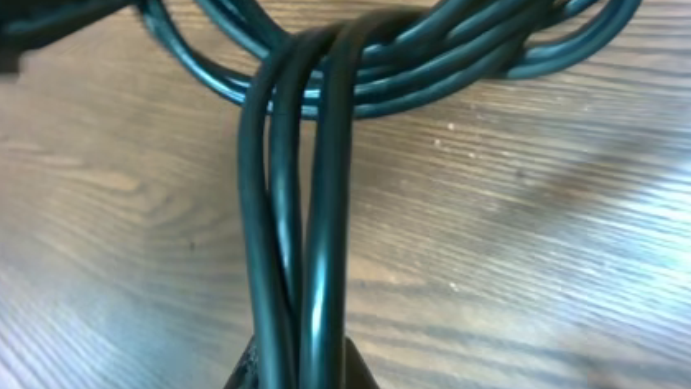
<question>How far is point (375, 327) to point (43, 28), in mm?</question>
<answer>Approximately 211 millimetres.</answer>
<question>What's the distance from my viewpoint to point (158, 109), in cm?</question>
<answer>Approximately 42.3 centimetres.</answer>
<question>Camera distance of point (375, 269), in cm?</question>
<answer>Approximately 28.9 centimetres.</answer>
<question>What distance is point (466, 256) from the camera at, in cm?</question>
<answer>Approximately 26.3 centimetres.</answer>
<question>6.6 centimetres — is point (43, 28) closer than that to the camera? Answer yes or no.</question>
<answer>No.</answer>
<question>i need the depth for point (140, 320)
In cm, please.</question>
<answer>Approximately 38.7 centimetres.</answer>
